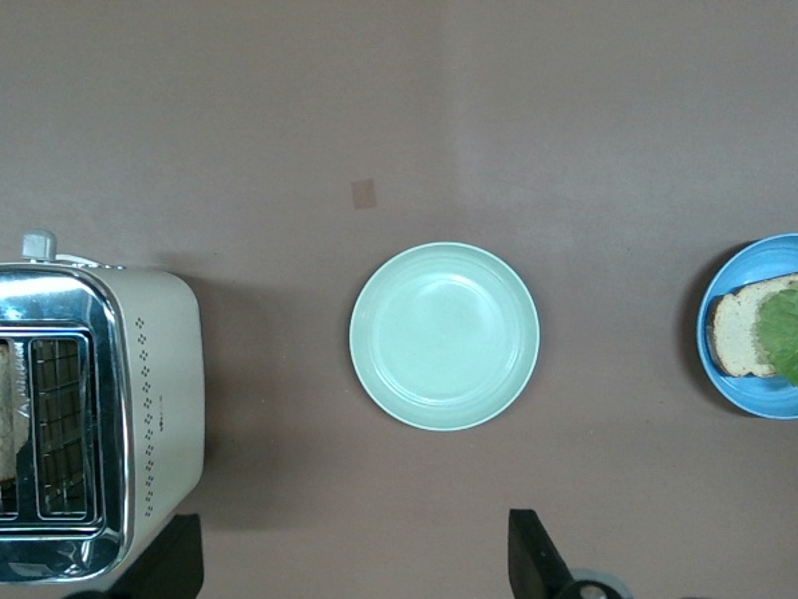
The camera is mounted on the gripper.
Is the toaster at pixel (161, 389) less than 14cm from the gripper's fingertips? no
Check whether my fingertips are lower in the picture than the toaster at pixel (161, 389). yes
